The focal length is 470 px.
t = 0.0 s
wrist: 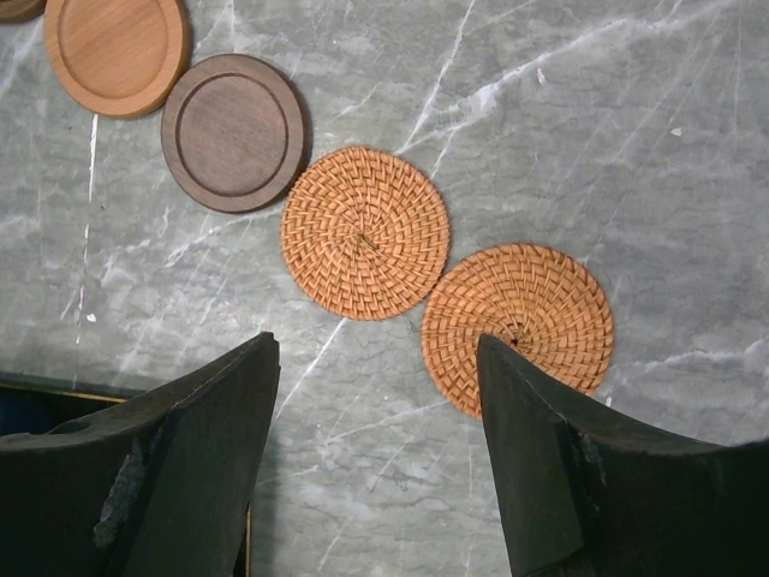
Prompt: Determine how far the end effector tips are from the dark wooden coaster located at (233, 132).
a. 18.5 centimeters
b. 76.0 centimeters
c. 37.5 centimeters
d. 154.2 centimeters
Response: a.

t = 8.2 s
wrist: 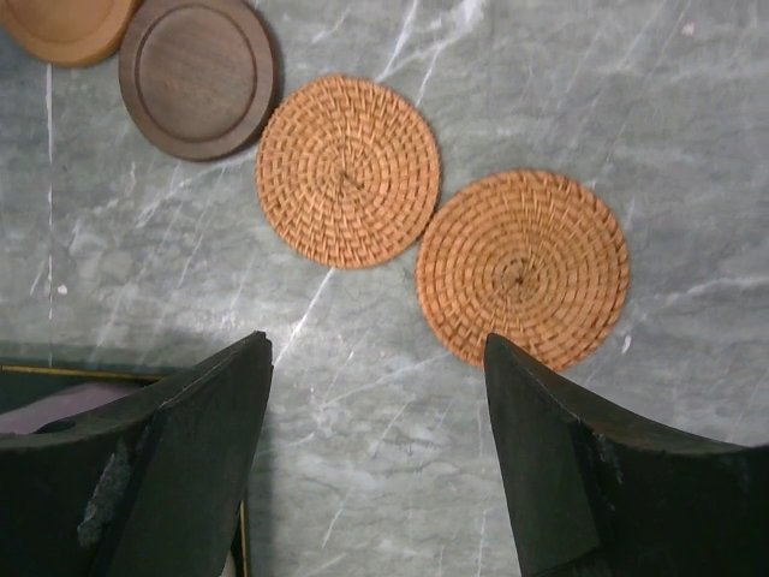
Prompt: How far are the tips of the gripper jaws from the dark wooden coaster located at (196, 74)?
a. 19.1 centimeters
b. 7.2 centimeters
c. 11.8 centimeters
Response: a.

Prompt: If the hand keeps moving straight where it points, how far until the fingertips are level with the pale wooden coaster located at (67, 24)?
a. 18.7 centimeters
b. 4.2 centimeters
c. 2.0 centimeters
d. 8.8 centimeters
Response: a.

